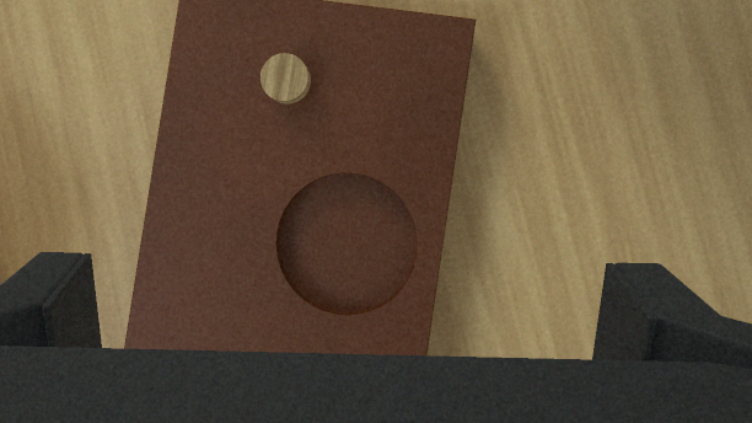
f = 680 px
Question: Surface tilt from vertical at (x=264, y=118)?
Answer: 90 degrees

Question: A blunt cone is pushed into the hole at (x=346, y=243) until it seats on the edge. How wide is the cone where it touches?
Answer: 4.5 cm

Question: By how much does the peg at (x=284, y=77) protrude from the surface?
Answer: 0.8 cm

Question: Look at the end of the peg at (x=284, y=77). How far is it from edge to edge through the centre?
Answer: 1.5 cm

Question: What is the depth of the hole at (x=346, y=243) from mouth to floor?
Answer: 0.6 cm

